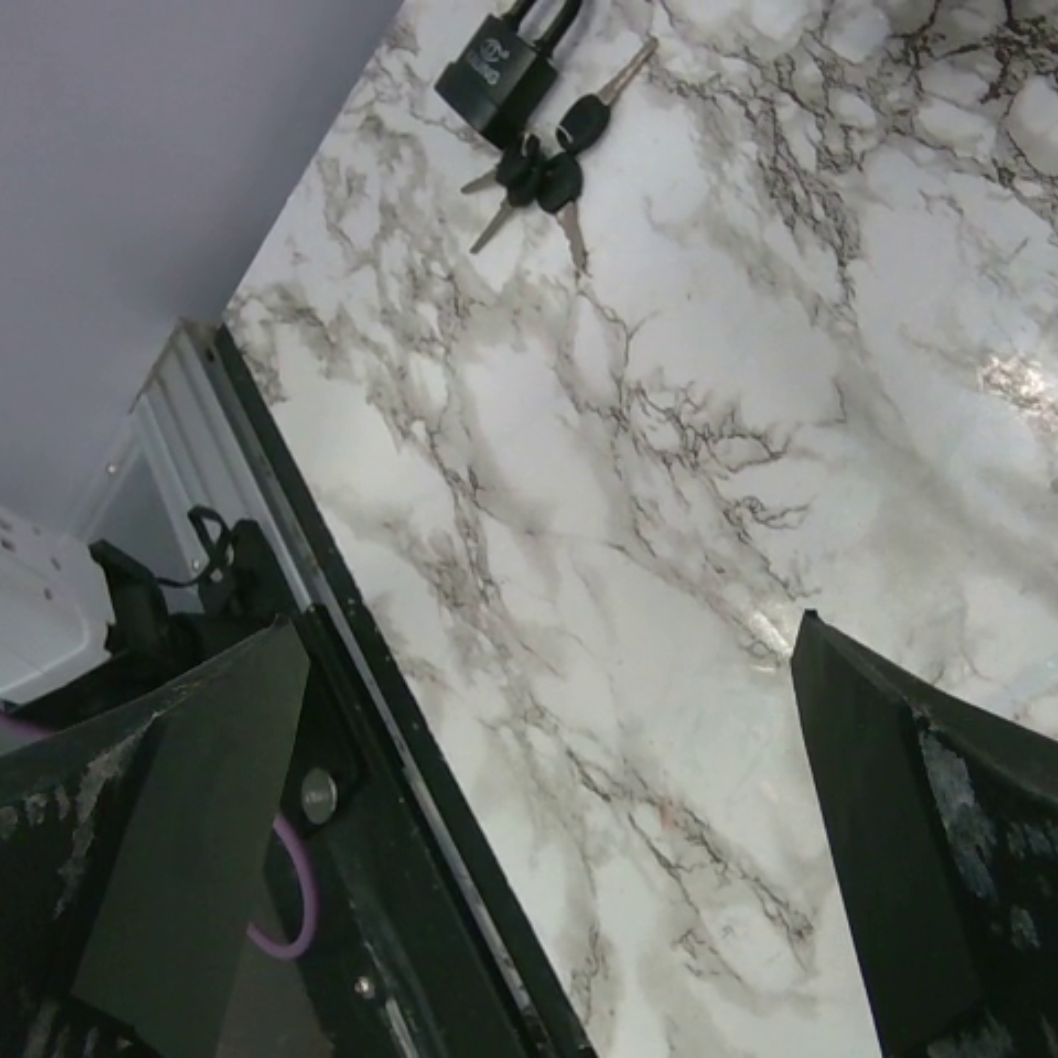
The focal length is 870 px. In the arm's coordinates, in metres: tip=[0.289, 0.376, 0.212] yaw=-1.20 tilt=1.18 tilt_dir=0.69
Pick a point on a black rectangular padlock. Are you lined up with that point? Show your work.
Black rectangular padlock: at (499, 78)
Going straight down, the gripper lands at: (899, 678)
Offset right in the image ≈ -0.158 m
Offset up in the image ≈ 0.297 m
Image right, in the arm's axes = (cos(yaw), sin(yaw)) = (cos(-1.20), sin(-1.20)) = (0.362, -0.932)
Image up, in the arm's axes = (-sin(yaw), cos(yaw)) = (0.932, 0.362)
Move = offset right × image right + offset up × image up = -0.158 × (0.362, -0.932) + 0.297 × (0.932, 0.362) = (0.220, 0.255) m
New position = tip + move = (0.289, 0.376) + (0.220, 0.255) = (0.509, 0.631) m
Distance to move = √(0.220² + 0.255²) = 0.337 m
Lined up (within 0.02 m)? 0.337 ≥ 0.02, so no
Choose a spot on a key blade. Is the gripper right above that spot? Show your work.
Key blade: at (627, 76)
Going straight down, the gripper lands at: (899, 678)
Offset right in the image ≈ -0.099 m
Offset up in the image ≈ 0.284 m
Image right, in the arm's axes = (cos(yaw), sin(yaw)) = (cos(-1.20), sin(-1.20)) = (0.362, -0.932)
Image up, in the arm's axes = (-sin(yaw), cos(yaw)) = (0.932, 0.362)
Move = offset right × image right + offset up × image up = -0.099 × (0.362, -0.932) + 0.284 × (0.932, 0.362) = (0.229, 0.195) m
New position = tip + move = (0.289, 0.376) + (0.229, 0.195) = (0.518, 0.571) m
Distance to move = √(0.229² + 0.195²) = 0.301 m
Lined up (within 0.02 m)? 0.301 ≥ 0.02, so no
